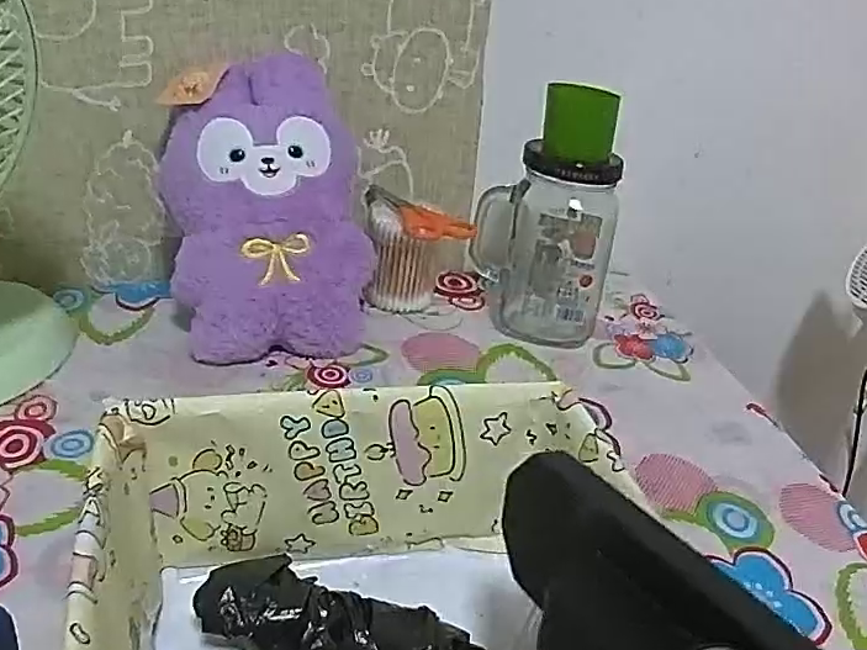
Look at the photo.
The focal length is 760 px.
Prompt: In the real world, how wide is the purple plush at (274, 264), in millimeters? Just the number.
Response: 120

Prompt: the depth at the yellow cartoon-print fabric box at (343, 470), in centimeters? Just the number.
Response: 31.6

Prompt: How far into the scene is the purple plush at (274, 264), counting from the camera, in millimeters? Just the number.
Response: 485

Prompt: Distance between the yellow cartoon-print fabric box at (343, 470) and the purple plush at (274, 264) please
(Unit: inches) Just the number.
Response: 8.2

